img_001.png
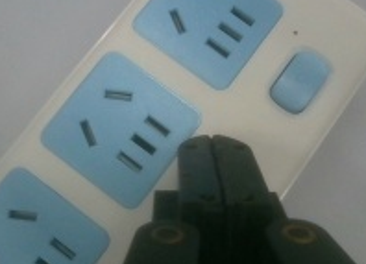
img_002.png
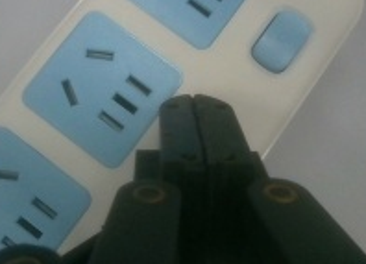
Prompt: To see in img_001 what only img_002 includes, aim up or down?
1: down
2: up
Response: 1: down

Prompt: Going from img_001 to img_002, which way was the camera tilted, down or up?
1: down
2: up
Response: 1: down

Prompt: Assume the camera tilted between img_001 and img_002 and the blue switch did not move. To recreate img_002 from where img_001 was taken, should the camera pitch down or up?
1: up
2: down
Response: 2: down

